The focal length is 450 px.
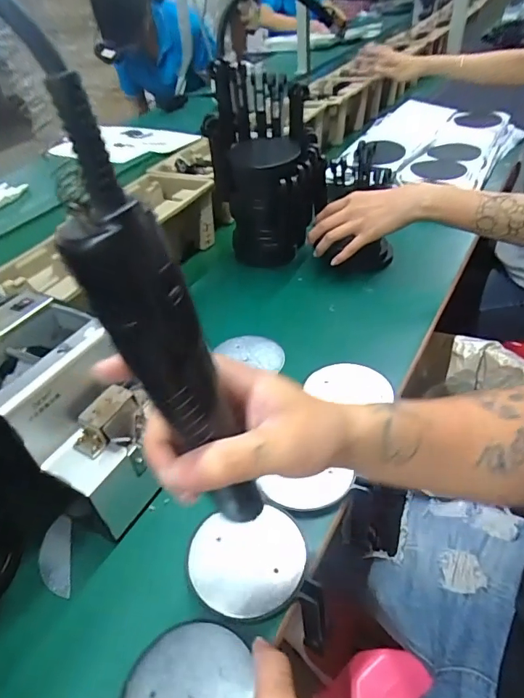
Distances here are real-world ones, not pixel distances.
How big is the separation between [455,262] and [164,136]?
1.019m

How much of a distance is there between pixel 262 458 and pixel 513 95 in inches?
48.20

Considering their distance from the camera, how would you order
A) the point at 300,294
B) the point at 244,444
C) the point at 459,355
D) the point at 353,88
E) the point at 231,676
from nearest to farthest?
the point at 244,444 → the point at 231,676 → the point at 300,294 → the point at 459,355 → the point at 353,88

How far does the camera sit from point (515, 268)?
35.52 inches

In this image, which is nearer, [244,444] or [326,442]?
[244,444]

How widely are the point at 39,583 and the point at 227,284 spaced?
47.5 cm

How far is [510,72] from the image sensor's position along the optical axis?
110.4 cm

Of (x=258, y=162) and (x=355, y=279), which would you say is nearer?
(x=258, y=162)

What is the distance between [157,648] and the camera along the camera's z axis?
30.4 cm

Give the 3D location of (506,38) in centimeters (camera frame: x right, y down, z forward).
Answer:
(95.5, -120.6, 189.9)

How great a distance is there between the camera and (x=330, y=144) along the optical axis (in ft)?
3.873

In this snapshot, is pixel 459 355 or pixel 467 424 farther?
pixel 459 355

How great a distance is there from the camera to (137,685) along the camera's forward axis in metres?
0.289

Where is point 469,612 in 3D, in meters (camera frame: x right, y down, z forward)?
(0.210, 0.269, 0.449)

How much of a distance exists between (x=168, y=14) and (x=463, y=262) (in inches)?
54.60

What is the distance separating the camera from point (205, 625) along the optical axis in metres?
0.307

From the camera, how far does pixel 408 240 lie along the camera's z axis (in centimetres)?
69.8

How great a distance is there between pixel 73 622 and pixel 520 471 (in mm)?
357

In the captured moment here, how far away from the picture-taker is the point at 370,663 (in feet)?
1.734

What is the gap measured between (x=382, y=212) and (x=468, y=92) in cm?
73.6

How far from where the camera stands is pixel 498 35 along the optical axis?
1.896m

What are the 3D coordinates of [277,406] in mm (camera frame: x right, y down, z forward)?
(8, 32, 242)

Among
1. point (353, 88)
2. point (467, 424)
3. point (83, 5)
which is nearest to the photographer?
point (467, 424)
